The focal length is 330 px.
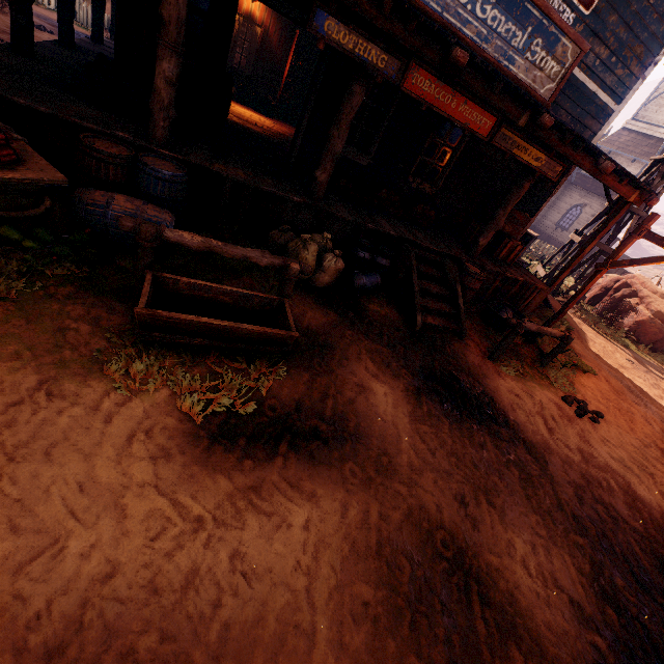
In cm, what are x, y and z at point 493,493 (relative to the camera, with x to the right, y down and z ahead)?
(178, 178, 367)

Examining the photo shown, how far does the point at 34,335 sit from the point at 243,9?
13366 millimetres

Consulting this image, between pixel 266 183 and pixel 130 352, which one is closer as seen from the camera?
pixel 130 352

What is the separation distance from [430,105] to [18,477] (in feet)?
20.9

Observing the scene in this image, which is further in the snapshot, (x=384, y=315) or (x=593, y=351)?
(x=593, y=351)

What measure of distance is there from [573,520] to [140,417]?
477 cm

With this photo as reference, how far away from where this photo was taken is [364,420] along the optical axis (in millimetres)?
3713

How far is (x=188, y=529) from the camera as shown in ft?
7.37

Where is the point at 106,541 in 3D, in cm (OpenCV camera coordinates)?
(-137, 127, 202)

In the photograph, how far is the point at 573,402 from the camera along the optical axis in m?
6.27

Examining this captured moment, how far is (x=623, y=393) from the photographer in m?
8.00

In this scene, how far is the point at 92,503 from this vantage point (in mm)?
2143

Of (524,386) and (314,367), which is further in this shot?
(524,386)

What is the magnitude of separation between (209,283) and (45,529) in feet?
7.77

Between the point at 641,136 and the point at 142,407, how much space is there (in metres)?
36.0

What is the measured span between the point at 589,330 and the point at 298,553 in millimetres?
13147

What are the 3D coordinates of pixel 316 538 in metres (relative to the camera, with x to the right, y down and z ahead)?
(-0.12, 1.59, 2.54)

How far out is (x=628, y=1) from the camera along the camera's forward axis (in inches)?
262

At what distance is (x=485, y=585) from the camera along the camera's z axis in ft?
9.21

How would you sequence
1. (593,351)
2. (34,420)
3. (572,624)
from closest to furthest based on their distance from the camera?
(34,420) < (572,624) < (593,351)

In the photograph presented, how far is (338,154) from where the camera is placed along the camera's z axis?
5336mm

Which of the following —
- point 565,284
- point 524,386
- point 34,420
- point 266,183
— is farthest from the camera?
point 565,284

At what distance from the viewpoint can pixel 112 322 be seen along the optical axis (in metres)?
3.31
